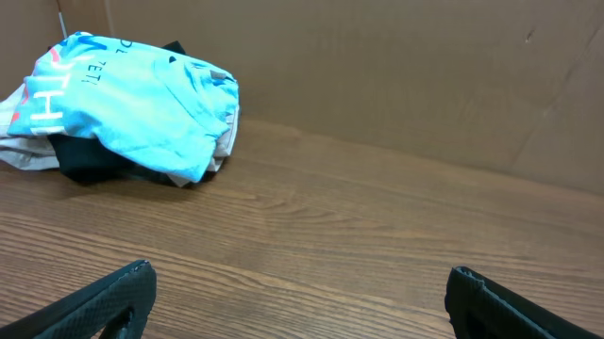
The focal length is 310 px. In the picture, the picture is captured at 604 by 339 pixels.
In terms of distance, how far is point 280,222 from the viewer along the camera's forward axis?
1.212 ft

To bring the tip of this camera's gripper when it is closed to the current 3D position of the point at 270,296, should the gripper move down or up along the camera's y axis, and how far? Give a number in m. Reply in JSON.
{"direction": "down", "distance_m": 0.081}

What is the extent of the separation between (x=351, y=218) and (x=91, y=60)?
37.7cm

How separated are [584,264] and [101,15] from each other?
861 millimetres

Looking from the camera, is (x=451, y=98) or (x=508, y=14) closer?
(x=508, y=14)

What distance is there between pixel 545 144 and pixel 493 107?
0.454 ft

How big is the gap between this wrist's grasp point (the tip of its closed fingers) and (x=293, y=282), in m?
0.22

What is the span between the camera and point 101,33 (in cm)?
56.5

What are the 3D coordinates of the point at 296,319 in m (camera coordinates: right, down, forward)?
(-0.006, 0.129, 0.265)

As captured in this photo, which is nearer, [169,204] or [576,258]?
[169,204]

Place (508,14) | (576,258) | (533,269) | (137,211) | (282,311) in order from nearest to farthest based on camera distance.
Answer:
(282,311) < (137,211) < (533,269) < (576,258) < (508,14)

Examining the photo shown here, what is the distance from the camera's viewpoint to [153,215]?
0.34m

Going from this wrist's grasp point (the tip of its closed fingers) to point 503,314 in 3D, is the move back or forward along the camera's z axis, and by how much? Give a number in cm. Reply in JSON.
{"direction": "back", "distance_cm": 2.5}

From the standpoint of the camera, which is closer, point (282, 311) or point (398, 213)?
point (282, 311)

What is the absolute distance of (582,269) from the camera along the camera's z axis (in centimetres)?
39.9

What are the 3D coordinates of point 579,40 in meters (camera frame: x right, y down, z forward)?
(0.443, -0.210, 0.488)

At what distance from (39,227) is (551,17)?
2.404 ft

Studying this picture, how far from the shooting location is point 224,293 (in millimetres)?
274

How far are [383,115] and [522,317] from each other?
55.0 cm

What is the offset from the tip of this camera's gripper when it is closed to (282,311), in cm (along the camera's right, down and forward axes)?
(-1.8, 9.0, 17.4)

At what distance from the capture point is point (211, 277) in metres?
0.29

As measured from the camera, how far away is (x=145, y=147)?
0.33 meters

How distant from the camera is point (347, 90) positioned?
0.57m

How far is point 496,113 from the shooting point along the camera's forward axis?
0.56m

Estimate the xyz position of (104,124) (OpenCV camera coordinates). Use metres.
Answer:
(-0.207, -0.048, 0.315)

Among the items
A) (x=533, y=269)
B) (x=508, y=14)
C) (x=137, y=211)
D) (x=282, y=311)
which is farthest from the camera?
(x=508, y=14)

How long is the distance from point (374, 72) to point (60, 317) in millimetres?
556
